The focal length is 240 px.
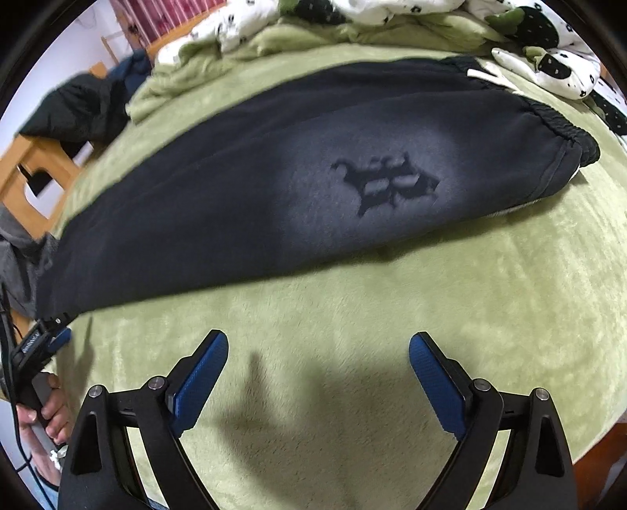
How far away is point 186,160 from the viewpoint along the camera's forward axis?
0.266 m

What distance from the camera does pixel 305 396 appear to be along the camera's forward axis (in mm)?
123

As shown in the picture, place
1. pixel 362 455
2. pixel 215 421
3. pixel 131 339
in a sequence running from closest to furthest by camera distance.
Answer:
pixel 362 455 → pixel 215 421 → pixel 131 339

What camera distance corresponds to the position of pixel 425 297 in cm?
13.3

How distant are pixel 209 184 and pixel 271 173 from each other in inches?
2.41

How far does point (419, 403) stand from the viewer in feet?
0.356

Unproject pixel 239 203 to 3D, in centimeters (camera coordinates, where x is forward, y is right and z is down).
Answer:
(17.1, -6.0, -4.8)

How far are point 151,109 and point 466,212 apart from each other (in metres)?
0.886

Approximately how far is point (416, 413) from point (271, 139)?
0.231 metres

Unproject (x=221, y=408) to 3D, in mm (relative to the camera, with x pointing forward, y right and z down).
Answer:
(128, -63, 91)

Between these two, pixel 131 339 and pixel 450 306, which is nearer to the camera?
pixel 450 306

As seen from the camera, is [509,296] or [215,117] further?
[215,117]

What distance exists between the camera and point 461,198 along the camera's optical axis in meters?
0.135

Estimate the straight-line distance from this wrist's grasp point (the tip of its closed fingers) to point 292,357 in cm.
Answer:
2.4

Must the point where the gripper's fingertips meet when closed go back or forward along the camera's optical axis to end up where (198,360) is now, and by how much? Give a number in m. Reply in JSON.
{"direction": "back", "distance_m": 0.046}

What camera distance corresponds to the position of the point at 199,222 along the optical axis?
6.92 inches

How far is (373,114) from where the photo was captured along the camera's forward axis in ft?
0.587

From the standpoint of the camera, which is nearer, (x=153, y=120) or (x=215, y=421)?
(x=215, y=421)

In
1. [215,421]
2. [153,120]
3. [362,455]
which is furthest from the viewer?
[153,120]

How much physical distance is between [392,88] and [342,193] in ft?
0.656

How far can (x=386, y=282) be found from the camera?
143 millimetres

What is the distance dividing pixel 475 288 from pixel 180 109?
2.169 ft

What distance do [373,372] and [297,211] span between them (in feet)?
0.362

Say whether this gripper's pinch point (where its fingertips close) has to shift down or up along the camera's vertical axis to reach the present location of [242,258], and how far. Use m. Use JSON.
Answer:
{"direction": "up", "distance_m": 0.042}

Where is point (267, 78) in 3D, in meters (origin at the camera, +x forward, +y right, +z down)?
(0.362, -0.102, -0.373)

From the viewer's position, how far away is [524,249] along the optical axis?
127 millimetres

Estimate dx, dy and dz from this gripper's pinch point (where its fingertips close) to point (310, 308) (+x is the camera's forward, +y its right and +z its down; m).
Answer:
(0.017, -0.006, -0.011)
